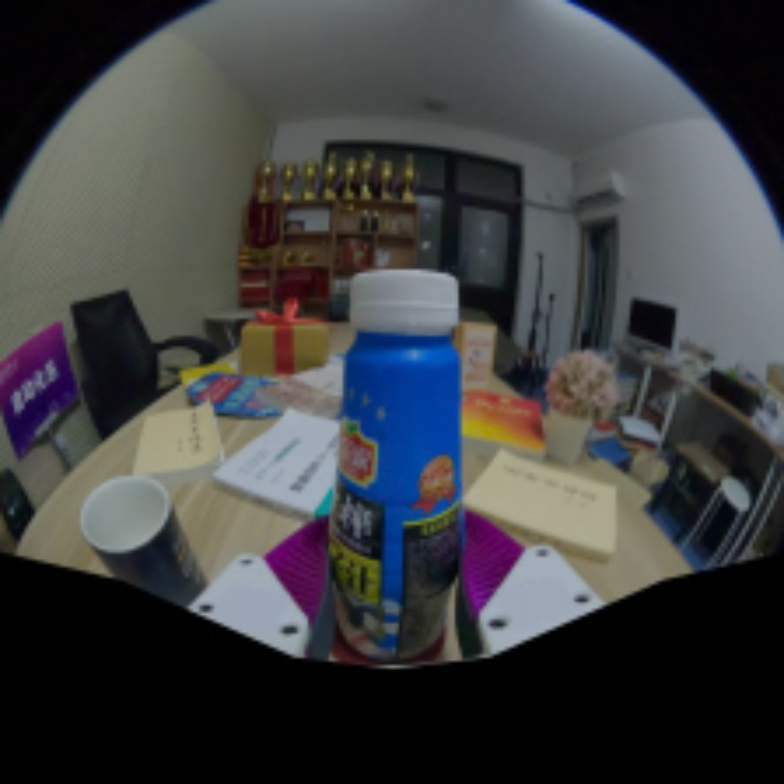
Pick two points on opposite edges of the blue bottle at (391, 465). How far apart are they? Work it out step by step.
Real size ≈ 3.8 cm
Edges: (341, 465), (460, 465)
Size in the image = 460 - 341 = 119 px
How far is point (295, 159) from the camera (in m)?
2.522
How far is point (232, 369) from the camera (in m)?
0.691
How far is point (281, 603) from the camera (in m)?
0.068
